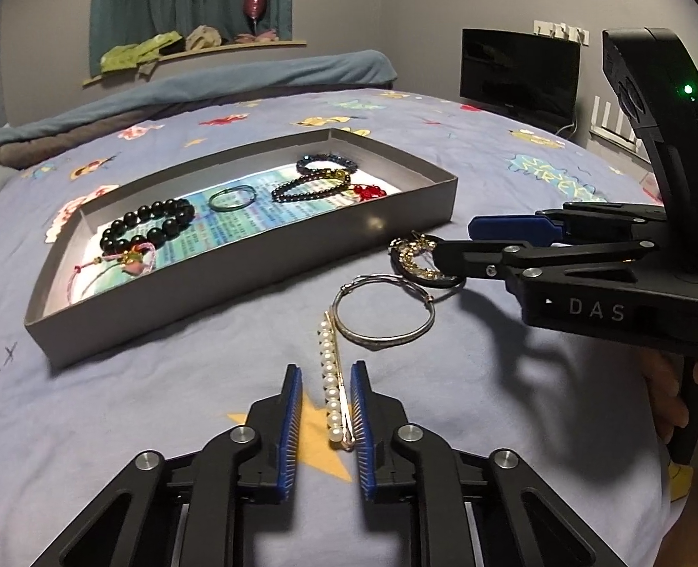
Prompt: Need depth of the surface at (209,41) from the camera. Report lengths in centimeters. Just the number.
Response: 163

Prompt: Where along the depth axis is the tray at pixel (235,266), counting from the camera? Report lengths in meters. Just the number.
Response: 0.15

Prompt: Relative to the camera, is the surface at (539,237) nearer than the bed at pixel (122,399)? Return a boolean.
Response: false

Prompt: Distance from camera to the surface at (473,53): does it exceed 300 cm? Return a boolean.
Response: false

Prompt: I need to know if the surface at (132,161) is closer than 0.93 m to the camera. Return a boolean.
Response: true

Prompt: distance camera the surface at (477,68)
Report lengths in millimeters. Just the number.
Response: 1338

